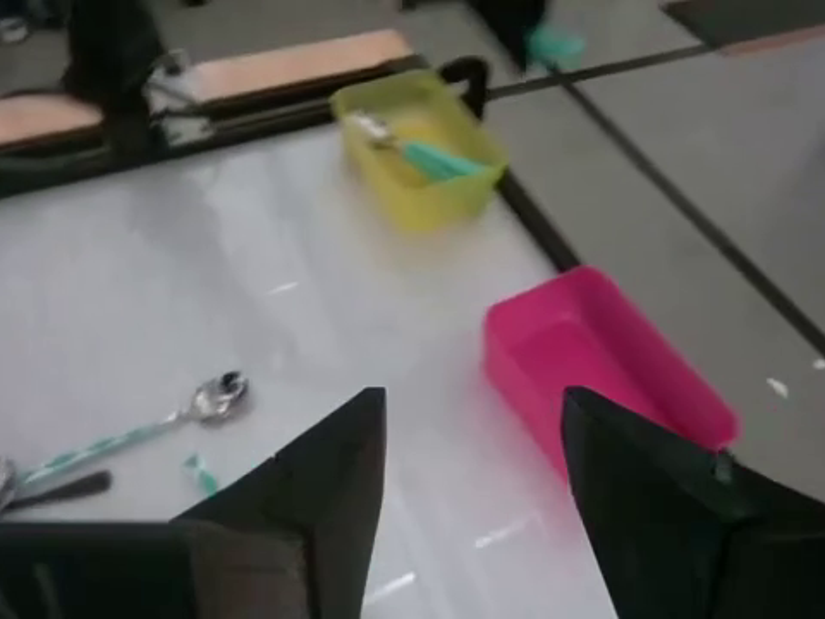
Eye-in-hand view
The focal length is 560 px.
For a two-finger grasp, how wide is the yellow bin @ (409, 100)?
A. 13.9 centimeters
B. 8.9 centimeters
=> A
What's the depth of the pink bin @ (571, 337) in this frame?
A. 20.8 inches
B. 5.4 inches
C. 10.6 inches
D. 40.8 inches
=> A
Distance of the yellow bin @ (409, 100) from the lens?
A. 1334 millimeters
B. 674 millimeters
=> B
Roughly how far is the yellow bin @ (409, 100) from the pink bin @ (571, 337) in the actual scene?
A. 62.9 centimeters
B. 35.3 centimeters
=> B
